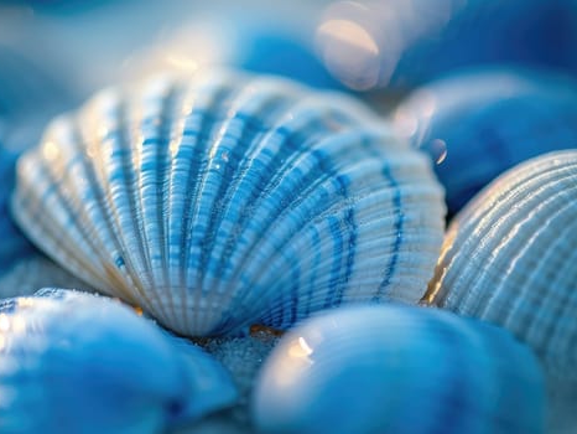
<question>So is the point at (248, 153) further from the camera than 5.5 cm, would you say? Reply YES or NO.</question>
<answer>YES.</answer>
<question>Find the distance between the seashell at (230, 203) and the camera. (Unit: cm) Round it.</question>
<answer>9 cm.</answer>
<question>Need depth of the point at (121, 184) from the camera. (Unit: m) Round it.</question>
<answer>0.10 m.</answer>
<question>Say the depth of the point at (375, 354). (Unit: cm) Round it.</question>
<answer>8 cm.</answer>
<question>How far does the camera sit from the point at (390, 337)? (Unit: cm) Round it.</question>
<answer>8 cm.</answer>
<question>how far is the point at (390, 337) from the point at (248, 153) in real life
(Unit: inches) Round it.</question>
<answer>1 in.</answer>
